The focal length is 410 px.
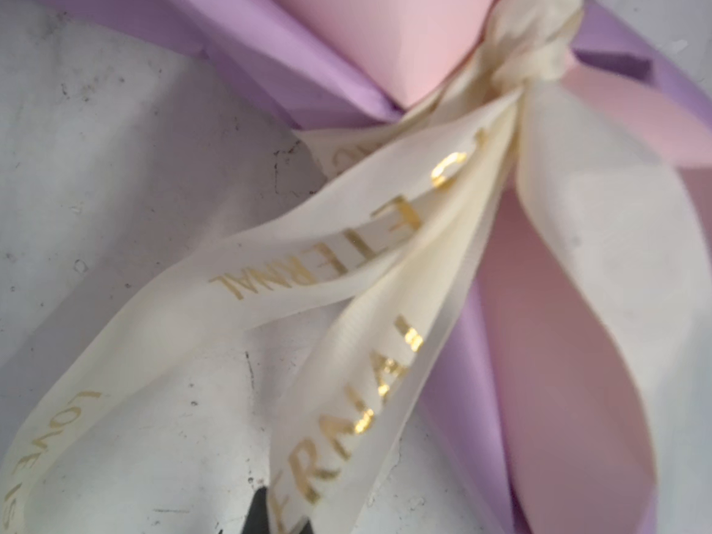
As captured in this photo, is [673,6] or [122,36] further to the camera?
[673,6]

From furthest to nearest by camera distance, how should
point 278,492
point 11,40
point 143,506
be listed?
point 143,506, point 11,40, point 278,492

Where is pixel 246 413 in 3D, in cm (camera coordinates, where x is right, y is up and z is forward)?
(-4.1, -5.0, 14.6)

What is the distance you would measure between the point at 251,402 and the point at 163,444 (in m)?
0.034

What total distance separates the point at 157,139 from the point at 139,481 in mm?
112

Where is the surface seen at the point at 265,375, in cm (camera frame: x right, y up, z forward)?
(-3.4, -3.7, 14.8)

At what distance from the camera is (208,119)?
0.136 meters

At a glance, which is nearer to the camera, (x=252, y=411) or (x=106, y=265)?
(x=106, y=265)

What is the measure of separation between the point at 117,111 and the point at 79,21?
0.028 meters

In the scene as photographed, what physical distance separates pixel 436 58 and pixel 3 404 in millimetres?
154

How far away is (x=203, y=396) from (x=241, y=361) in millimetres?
18

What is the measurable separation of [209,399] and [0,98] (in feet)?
0.375

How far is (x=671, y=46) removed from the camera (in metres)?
0.209

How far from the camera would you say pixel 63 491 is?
0.124 metres

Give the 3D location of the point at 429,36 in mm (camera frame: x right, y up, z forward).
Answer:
(11, 34, 70)

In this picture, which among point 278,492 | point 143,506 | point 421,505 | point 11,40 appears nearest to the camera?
point 278,492

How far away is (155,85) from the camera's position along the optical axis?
0.129 m

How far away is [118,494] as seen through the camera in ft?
0.428

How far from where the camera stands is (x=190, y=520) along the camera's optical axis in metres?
0.140

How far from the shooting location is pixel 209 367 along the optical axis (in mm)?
140

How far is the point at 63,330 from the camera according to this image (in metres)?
0.122

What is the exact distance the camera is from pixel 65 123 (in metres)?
0.120

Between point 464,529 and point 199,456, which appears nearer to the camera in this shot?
point 199,456
